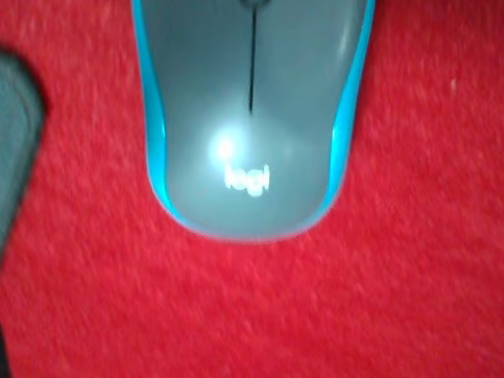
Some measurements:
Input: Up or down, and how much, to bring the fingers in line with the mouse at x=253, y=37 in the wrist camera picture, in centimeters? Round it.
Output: Up: 6 centimetres.
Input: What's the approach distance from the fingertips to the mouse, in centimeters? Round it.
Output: 4 centimetres.
